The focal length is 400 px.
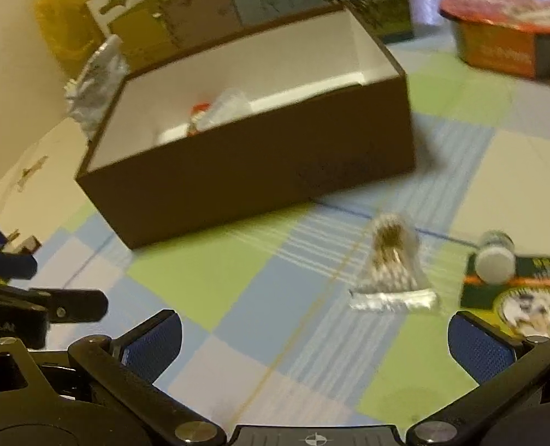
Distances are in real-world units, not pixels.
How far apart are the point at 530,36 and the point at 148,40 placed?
1.172 meters

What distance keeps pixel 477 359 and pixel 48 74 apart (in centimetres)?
192.9

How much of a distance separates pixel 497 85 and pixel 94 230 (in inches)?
22.77

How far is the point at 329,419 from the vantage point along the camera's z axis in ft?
0.892

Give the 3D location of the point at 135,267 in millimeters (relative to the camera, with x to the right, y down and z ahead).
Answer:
(-158, 50, 442)

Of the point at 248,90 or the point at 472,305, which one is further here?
the point at 248,90

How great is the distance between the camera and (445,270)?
0.326 meters

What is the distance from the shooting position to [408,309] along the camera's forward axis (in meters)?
0.314

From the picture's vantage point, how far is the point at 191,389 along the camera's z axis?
1.051 feet

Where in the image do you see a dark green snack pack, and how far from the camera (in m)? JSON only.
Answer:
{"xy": [530, 297], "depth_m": 0.260}

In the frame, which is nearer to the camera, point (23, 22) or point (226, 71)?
point (226, 71)

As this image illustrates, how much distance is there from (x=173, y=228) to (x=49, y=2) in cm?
146.3

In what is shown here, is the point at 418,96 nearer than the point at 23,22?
Yes

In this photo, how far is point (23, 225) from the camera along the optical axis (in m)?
1.167

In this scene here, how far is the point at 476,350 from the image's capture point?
4.14 inches

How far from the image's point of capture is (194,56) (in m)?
0.544

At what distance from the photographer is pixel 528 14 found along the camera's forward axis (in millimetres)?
409

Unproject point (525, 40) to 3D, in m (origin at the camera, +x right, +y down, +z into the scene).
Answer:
(0.311, -0.232, 0.408)

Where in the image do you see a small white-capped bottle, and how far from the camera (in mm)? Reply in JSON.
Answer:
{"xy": [494, 257], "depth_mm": 280}
